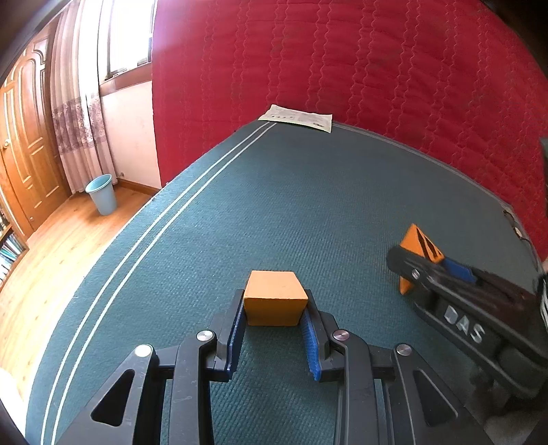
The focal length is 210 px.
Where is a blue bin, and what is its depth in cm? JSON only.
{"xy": [99, 189], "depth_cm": 100.0}
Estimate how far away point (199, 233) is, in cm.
17.0
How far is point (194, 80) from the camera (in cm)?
44.1
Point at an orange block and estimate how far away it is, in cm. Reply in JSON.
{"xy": [274, 297], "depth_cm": 9.9}
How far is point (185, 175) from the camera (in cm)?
22.8
